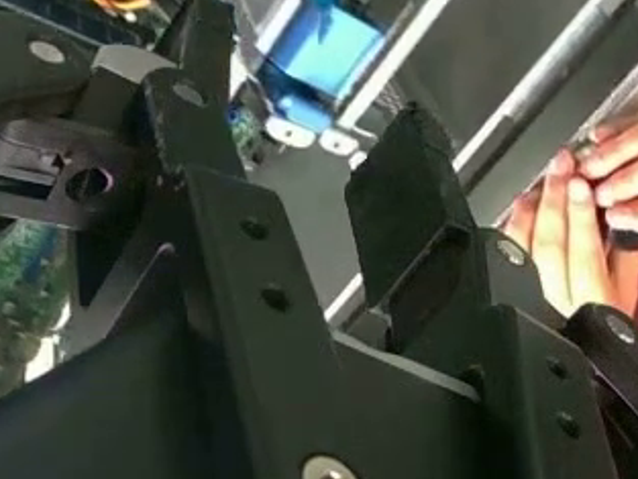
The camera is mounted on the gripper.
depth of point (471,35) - 12.9 inches.
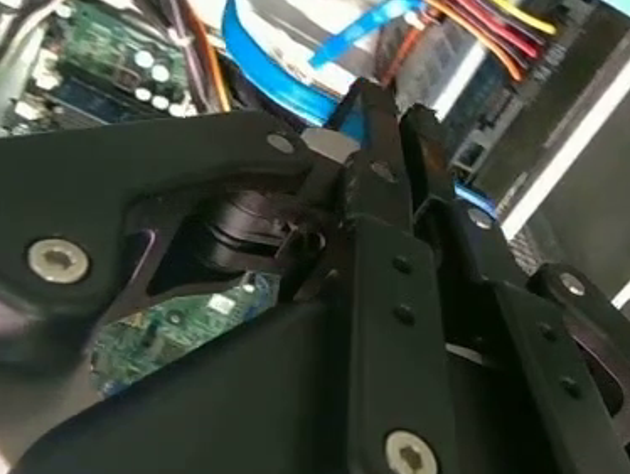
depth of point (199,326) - 16.5 inches.
